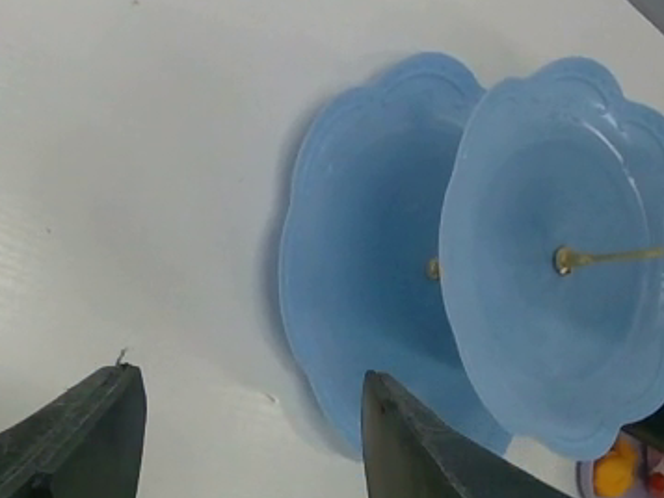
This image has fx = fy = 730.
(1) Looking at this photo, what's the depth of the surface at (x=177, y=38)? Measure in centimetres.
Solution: 38.3 centimetres
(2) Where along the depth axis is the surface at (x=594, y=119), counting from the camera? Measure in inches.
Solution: 15.5 inches
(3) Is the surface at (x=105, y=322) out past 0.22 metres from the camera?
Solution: yep
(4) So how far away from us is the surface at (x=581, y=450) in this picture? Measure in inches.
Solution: 14.6 inches
